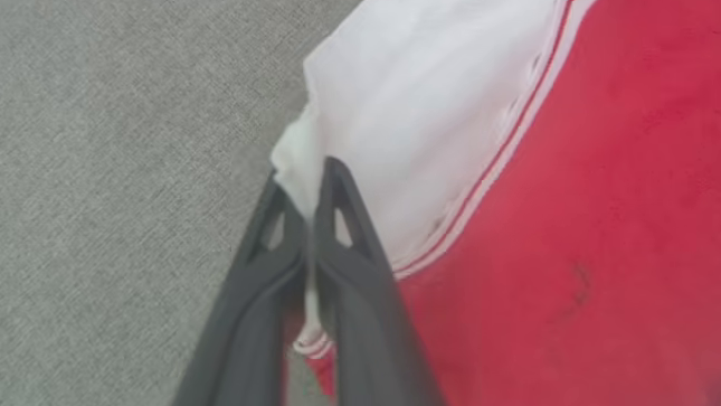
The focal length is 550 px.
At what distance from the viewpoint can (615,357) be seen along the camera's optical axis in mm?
203

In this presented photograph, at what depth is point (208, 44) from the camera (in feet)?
0.767

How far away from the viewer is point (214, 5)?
0.779 ft

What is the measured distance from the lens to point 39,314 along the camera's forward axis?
0.221 m

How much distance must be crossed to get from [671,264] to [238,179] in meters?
0.169

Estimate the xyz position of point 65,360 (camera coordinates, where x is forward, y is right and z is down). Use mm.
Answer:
(217, -117, 62)

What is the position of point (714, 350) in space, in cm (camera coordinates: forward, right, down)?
(20.1, 12.5, 5.2)

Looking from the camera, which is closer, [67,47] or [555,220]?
[555,220]

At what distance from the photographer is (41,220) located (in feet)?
0.747

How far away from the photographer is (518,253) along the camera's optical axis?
0.212m

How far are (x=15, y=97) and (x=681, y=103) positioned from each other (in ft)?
0.952

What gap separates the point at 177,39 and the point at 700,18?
225 millimetres

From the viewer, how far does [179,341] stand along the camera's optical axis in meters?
0.215

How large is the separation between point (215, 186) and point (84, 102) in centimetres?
7.6

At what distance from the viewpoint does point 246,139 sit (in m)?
0.226

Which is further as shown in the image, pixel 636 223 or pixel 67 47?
pixel 67 47

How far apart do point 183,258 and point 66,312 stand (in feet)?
0.174

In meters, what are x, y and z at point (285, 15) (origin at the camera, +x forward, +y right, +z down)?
(0.233, -0.033, -0.084)

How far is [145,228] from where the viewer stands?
0.731 ft

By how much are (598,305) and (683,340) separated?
31 millimetres
